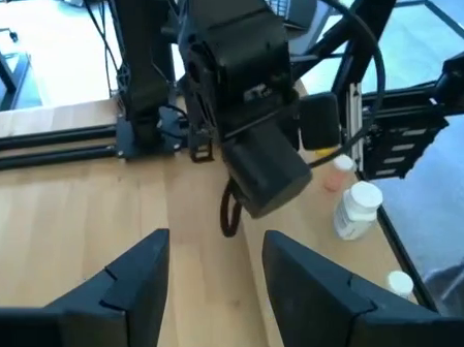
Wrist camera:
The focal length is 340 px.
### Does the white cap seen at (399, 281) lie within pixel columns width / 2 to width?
Yes.

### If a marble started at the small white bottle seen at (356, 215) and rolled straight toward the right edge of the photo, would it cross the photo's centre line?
No.

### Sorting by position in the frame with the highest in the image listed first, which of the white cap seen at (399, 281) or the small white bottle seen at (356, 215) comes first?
The small white bottle.

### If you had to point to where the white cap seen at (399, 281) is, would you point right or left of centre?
Right.

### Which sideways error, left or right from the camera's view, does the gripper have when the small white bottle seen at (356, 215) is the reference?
Left.

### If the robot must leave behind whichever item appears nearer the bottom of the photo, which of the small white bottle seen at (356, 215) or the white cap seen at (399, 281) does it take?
The small white bottle.

